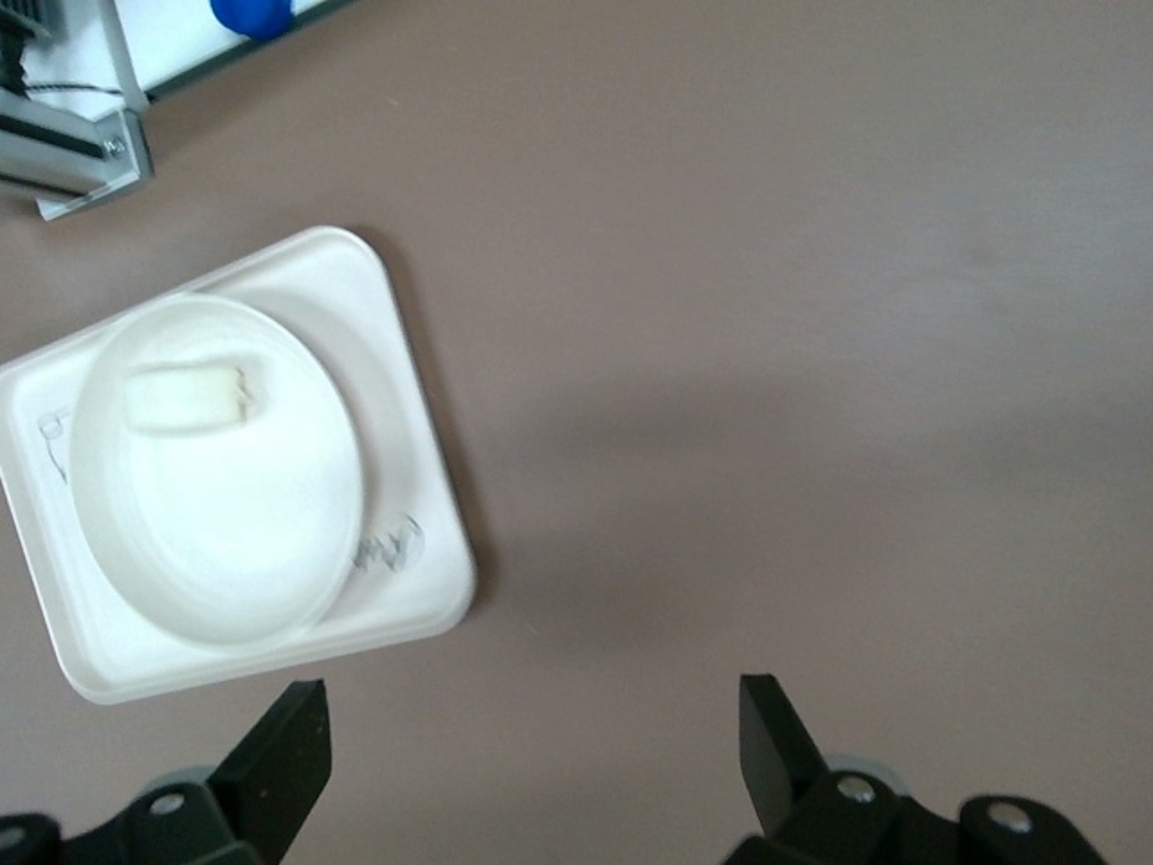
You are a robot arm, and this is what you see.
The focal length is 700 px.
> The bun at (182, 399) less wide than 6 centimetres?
yes
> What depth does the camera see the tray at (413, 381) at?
36.7 centimetres
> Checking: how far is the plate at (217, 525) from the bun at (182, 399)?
8.3 centimetres
